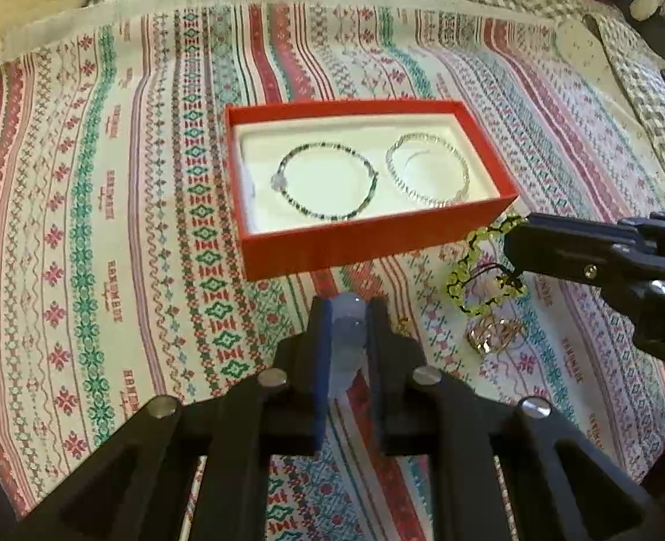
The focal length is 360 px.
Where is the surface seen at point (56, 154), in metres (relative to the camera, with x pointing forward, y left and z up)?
(0.219, 0.230, 0.085)

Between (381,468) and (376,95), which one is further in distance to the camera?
(376,95)

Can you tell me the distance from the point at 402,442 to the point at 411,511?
0.158 m

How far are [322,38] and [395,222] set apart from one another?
25.7cm

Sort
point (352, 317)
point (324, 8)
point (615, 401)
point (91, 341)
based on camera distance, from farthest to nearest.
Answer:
point (324, 8) → point (615, 401) → point (91, 341) → point (352, 317)

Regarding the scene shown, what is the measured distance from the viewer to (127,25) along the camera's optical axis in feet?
0.810

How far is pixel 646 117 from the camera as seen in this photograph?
1.200ft

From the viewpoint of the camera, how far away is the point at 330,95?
284 mm

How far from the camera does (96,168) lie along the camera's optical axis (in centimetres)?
21.8

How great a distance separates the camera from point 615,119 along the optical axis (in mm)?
369

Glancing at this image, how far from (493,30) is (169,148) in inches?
17.16

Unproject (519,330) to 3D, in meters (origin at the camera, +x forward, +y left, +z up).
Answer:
(0.240, -0.138, -0.049)

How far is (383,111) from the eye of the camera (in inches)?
9.15

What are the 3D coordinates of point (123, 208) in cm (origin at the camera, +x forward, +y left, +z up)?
(21.3, 14.3, 3.7)

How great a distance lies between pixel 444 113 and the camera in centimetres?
24.9

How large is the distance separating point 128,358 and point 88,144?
0.170 m

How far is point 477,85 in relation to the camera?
324 millimetres

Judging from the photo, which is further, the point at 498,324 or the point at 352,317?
the point at 498,324

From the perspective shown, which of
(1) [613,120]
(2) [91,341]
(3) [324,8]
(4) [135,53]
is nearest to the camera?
(2) [91,341]

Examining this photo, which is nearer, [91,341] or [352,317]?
[352,317]

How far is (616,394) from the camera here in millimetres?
224

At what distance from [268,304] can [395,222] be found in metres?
0.089

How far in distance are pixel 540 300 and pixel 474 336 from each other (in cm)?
7.2
